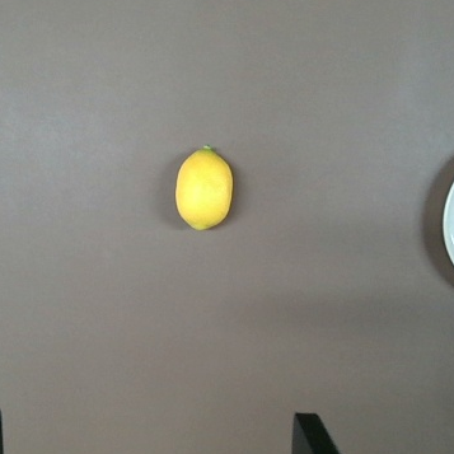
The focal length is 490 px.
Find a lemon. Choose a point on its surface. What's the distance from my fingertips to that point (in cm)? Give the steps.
Where the fingertips would meet: at (148, 437), depth ≈ 16.4 cm
Lemon: at (205, 174), depth ≈ 52.9 cm
Ahead = object depth - fingertip depth = 52.9 - 16.4 = 36.5 cm
Right of the fingertips ≈ 3.8 cm
Down from the fingertips ≈ -14.4 cm
Distance = sqrt(ahead^2 + right^2 + down^2) = sqrt(36.5^2 + 3.8^2 + (-14.4)^2) = 39.4 cm
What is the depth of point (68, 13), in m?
0.566
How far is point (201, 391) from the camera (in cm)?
61.9
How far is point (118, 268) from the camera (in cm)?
60.2
